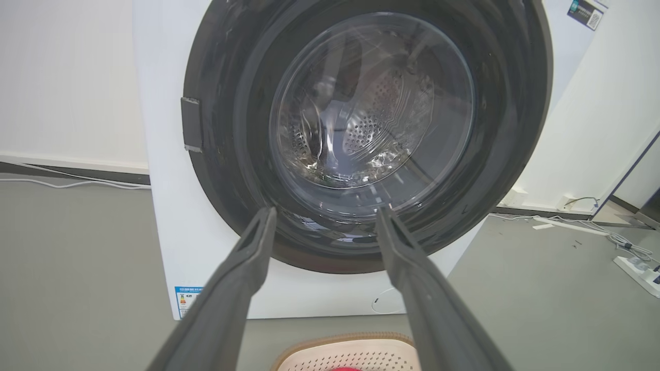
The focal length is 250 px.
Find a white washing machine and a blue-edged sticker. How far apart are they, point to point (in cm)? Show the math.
White washing machine: pixel (335, 108), depth ~ 35.5 cm
Blue-edged sticker: pixel (186, 292), depth ~ 44.6 cm
Gap in the image plane ~ 40.8 cm
Depth gap = 44.6 - 35.5 = 9.1 cm
Total distance = sqrt(gap in the image plane**2 + depth gap**2) = sqrt(40.8**2 + 9.1**2) = 41.8 cm
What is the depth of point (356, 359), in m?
0.444
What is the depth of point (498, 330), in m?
0.609
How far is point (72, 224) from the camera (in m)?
0.676
